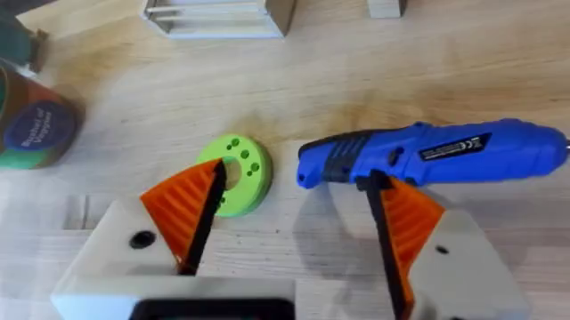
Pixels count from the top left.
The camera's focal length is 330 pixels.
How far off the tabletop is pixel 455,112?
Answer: 0.0 cm.
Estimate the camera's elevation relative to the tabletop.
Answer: 30.7 cm.
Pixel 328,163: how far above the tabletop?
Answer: 3.6 cm.
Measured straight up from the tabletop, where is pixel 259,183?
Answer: 1.9 cm.
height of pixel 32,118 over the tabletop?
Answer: 6.5 cm.
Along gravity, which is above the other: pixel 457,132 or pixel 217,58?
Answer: Pixel 457,132.
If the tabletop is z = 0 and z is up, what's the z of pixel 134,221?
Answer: 21.3 cm.
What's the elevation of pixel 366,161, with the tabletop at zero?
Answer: 3.7 cm.
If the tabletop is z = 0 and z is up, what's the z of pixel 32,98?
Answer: 7.0 cm.
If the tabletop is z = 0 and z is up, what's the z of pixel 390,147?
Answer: 4.0 cm.
